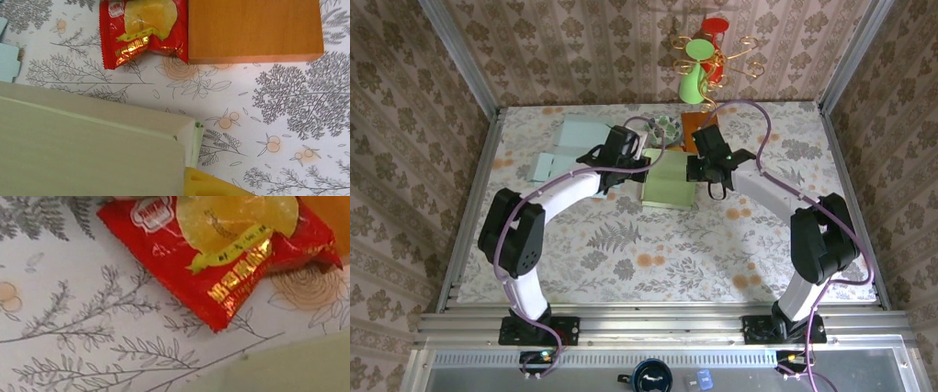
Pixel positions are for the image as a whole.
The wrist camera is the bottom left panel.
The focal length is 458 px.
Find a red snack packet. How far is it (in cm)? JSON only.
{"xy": [220, 236], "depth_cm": 22.4}
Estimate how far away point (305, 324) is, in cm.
23.8
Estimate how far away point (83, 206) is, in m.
0.235
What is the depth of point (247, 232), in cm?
21.9
